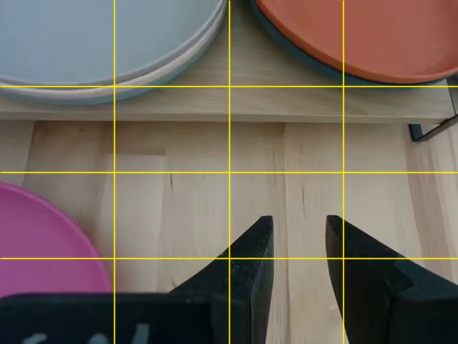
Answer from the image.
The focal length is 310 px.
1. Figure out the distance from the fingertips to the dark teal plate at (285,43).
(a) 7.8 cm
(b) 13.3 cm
(b) 13.3 cm
